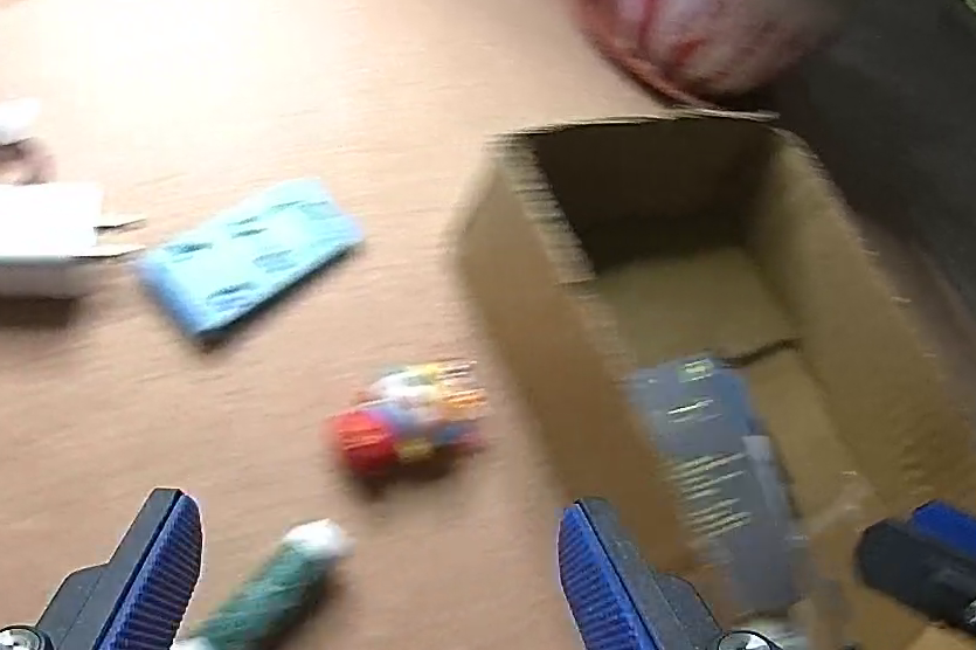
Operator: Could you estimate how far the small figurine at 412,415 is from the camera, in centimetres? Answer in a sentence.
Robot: The estimated depth of the small figurine at 412,415 from the camera is 22.9 centimetres.
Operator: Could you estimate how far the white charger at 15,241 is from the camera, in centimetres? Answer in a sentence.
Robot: The estimated depth of the white charger at 15,241 from the camera is 21.7 centimetres.
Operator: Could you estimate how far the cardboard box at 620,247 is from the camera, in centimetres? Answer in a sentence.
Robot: The estimated depth of the cardboard box at 620,247 from the camera is 30.9 centimetres.
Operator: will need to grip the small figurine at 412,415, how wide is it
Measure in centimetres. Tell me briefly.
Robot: For the small figurine at 412,415, the width is 3.2 centimetres.
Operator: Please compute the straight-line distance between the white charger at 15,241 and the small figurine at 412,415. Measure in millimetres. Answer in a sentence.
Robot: The vector from the white charger at 15,241 to the small figurine at 412,415 has a length of 143 millimetres.
